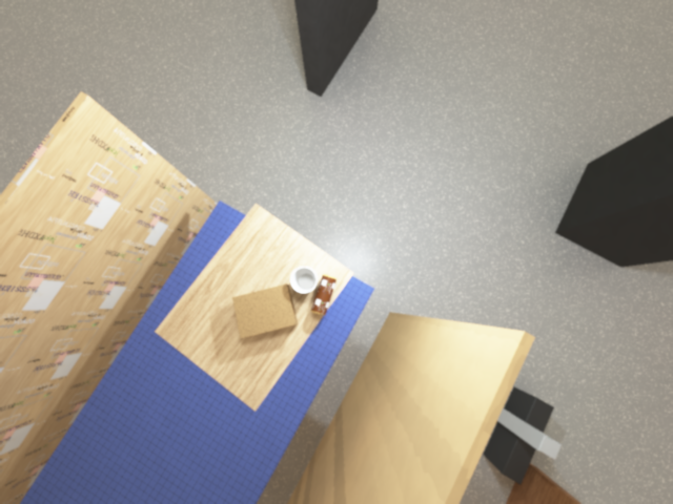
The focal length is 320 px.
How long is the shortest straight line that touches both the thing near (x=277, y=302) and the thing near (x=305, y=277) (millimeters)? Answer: 23 mm
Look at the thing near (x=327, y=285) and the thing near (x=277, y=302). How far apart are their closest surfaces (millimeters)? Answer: 56 mm
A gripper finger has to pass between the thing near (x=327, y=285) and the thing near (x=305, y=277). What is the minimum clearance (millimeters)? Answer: 13 mm
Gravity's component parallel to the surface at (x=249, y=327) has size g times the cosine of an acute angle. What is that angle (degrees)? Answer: 90 deg
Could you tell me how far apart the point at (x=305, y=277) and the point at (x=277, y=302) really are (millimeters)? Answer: 135 mm
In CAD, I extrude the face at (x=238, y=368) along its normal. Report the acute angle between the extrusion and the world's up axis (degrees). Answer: 0 deg
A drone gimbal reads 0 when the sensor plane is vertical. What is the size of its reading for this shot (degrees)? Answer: 81 deg
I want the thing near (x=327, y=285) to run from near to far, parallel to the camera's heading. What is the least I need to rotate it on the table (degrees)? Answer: 19 deg
